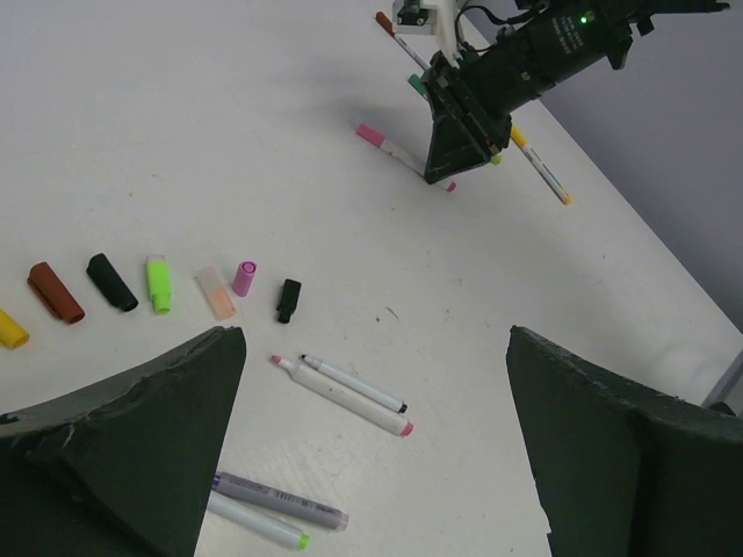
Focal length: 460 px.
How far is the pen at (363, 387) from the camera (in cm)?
34.1
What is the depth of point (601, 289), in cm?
52.4
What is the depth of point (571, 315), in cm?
47.7
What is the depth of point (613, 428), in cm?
8.2
